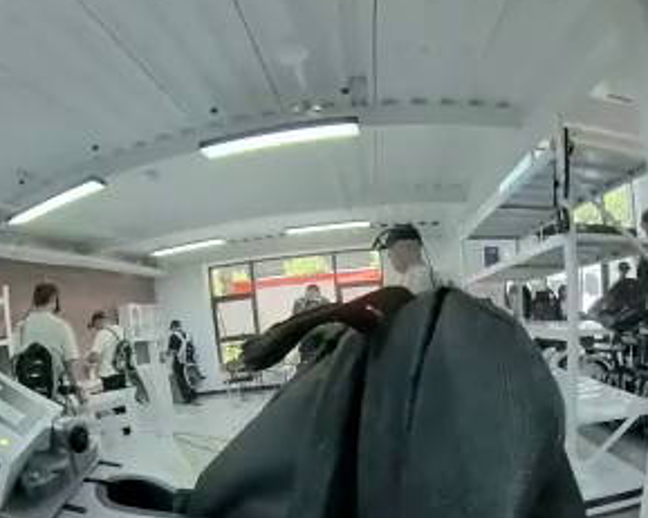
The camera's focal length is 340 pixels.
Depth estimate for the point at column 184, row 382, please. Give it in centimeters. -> About 543.3 centimeters.
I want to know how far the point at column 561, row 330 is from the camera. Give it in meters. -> About 1.187 meters.
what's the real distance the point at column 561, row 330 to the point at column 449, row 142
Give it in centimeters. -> About 249.2 centimeters.
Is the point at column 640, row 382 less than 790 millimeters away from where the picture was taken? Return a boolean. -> False
